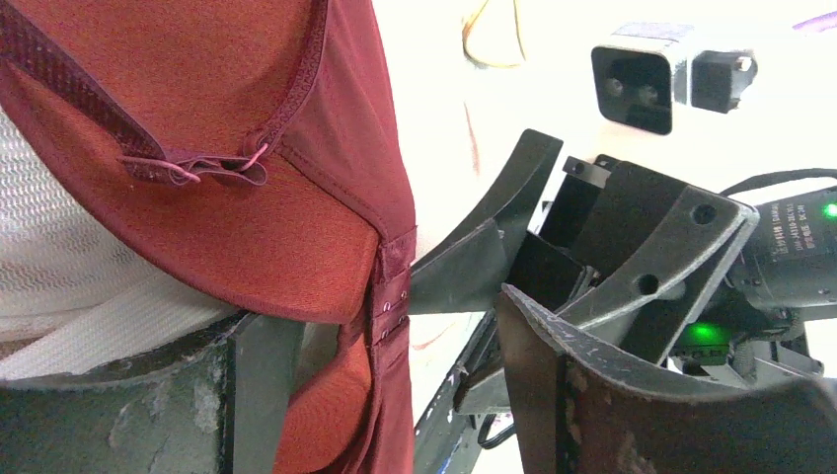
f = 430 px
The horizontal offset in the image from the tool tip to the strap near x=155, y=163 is 55 millimetres to the left.
